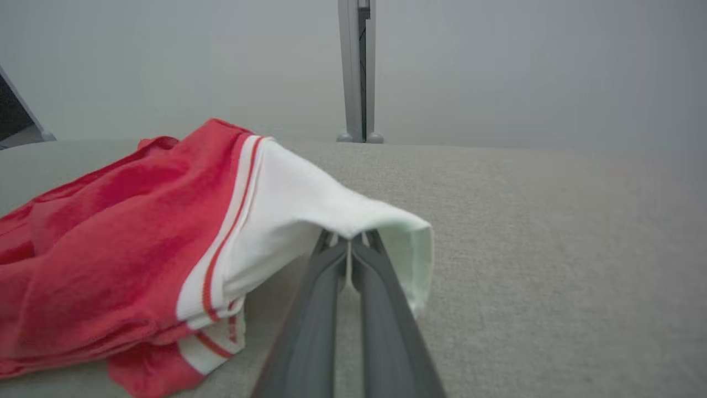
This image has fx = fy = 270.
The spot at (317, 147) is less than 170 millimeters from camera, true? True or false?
false
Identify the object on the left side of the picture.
It is a piece of red and white fabric, possibly a garment or a towel.
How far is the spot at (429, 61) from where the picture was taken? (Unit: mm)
516
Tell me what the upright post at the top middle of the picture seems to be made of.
The post seems to be made of metal, probably aluminum.
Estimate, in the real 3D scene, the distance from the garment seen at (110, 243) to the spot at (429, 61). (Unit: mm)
552
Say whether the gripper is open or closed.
The gripper is closed, or very nearly so, with its fingers close together.
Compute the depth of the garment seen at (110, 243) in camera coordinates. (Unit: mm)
114
